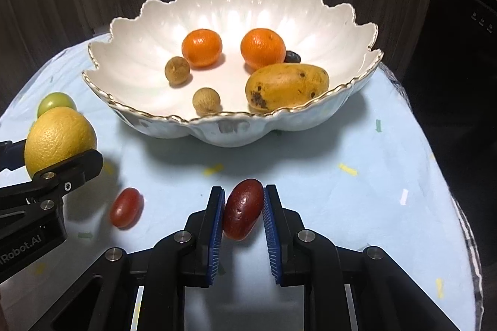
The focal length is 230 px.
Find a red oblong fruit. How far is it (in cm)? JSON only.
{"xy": [244, 205], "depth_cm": 10.7}
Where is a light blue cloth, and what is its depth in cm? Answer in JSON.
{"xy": [358, 204], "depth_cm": 13.8}
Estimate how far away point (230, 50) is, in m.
0.271
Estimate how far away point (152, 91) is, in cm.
21.8
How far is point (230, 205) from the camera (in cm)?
11.0
